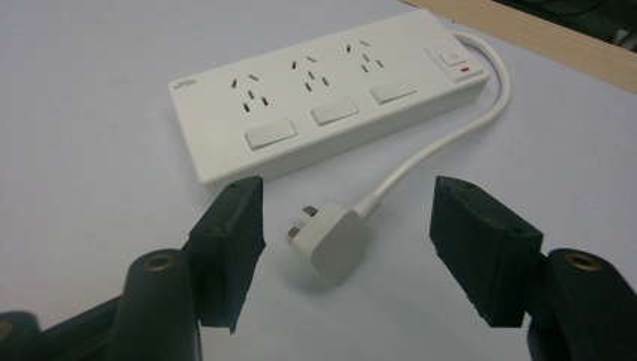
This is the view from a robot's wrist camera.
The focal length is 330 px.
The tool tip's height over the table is 8.7 cm.
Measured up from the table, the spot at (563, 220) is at 0.0 cm.
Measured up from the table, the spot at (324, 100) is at 2.4 cm.
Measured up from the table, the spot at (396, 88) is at 2.5 cm.
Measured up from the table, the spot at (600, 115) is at 0.0 cm.
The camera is 18.8 cm above the table.
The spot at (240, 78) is 2.4 cm above the table.
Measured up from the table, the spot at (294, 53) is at 2.4 cm.
